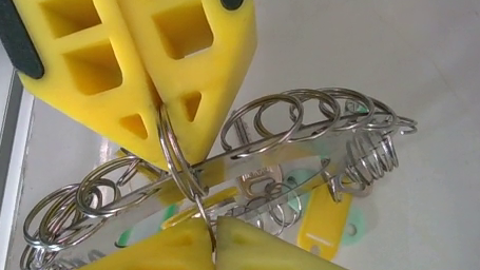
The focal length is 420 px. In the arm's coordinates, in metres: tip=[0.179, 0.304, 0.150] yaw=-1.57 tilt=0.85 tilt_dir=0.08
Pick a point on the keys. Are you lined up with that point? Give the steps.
Keys: at (323, 220)
Spot straight below the gripper: (234, 248)
Error right in the image ~ 0.045 m
Error up in the image ~ 0.013 m
Image right, in the arm's axes = (cos(yaw), sin(yaw)) = (cos(-1.57), sin(-1.57)) = (0.001, -1.000)
Image up, in the arm's axes = (-sin(yaw), cos(yaw)) = (1.000, 0.001)
Move = error right * image right + error up * image up = 0.045 * (0.001, -1.000) + 0.013 * (1.000, 0.001) = (0.013, -0.045) m
Target = tip + move = (0.179, 0.304) + (0.013, -0.045) = (0.192, 0.259) m
Distance to move = sqrt(0.013**2 + (-0.045)**2) = 0.047 m
Lined up (within 0.02 m)? 0.047 >= 0.02, so no
